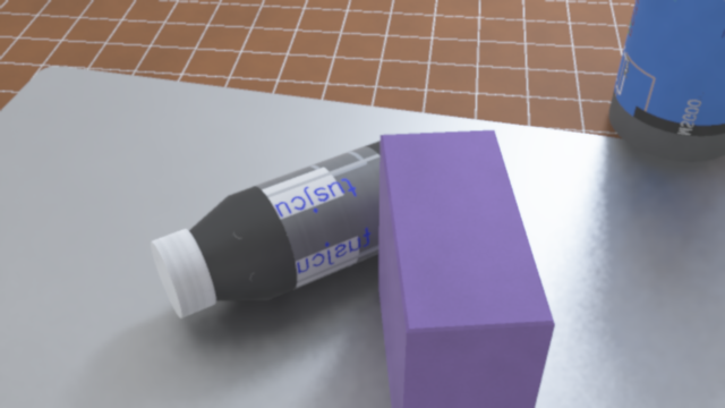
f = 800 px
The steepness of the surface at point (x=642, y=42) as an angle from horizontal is 90°.
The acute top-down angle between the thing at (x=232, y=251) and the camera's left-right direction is 30°.
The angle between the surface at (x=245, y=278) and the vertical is 12°.
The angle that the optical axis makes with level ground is 42°.
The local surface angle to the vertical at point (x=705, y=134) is 1°.
